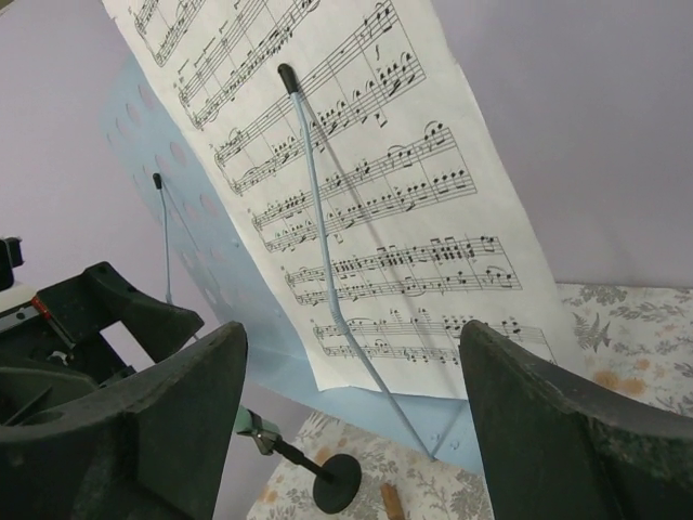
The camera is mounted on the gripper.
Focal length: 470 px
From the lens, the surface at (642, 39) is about 18 inches away.
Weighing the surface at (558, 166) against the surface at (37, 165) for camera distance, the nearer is the surface at (558, 166).
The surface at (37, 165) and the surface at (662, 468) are 39 inches apart.
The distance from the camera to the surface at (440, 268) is 8 inches.
